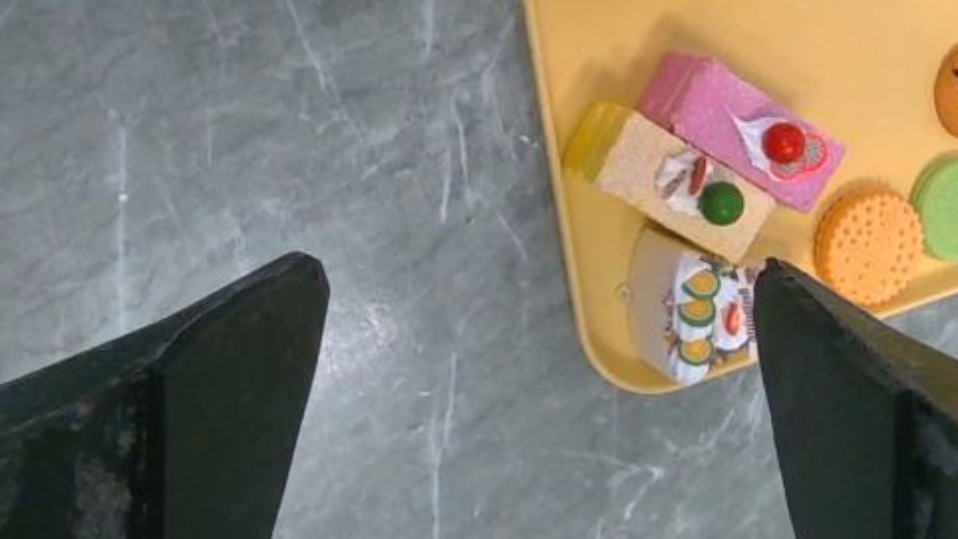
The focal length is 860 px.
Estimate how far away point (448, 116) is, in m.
0.288
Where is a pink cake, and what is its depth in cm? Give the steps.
Location: (698, 100)
Edges: (657, 73), (828, 182)
Span in the image = sqrt((828 - 657)^2 + (182 - 73)^2) = 203 px
Physical span: about 7.1 cm
Distance = focal length * physical span / span in the image = 860 * 7.1 / 203 = 30.1 cm
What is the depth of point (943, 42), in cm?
34.9
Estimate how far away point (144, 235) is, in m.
0.262
